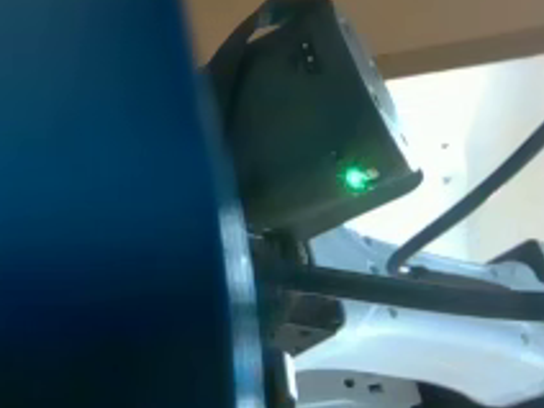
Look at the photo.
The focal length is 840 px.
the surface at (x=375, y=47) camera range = 968mm
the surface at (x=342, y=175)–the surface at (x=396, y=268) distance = 128mm
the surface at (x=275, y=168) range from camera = 256mm
